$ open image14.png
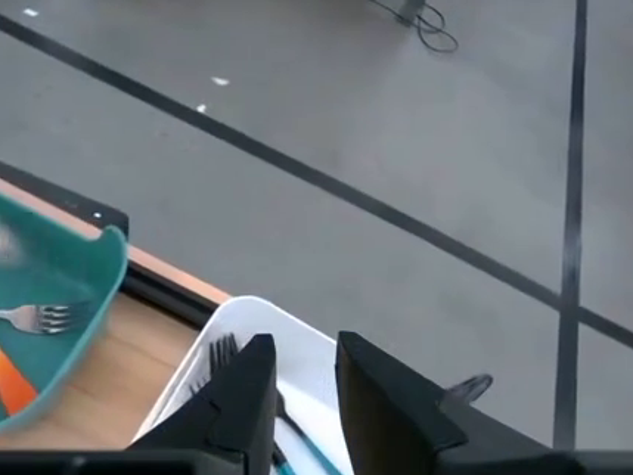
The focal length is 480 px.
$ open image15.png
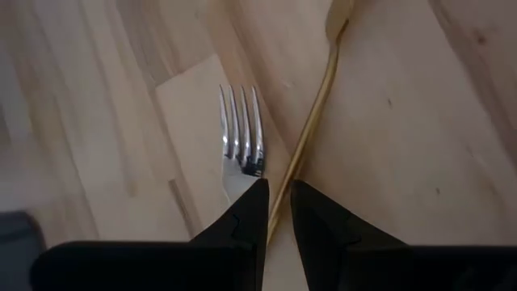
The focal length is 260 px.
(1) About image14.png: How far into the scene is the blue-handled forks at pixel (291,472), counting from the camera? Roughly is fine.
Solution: approx. 33 centimetres
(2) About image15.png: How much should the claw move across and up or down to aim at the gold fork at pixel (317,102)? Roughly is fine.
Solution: 2 centimetres right and 3 centimetres up
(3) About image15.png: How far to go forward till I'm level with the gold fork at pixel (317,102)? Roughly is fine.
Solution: approx. 2 centimetres
